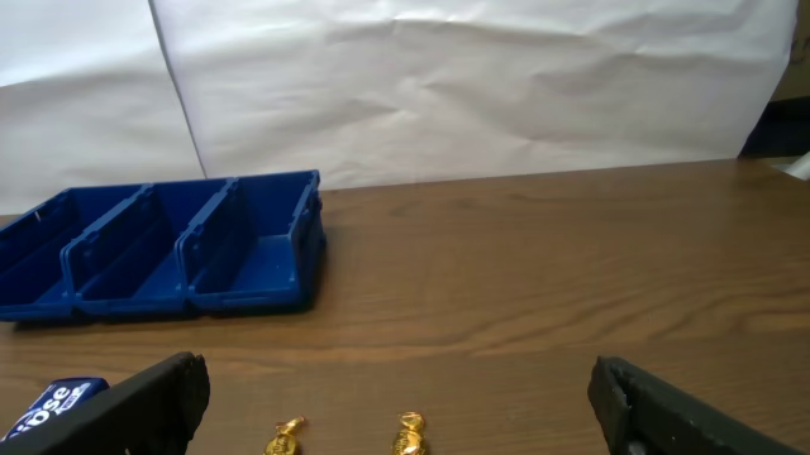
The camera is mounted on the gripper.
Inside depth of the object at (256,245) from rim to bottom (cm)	8
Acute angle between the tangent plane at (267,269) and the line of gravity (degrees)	89
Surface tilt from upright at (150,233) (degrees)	1
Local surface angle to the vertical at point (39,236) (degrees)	4
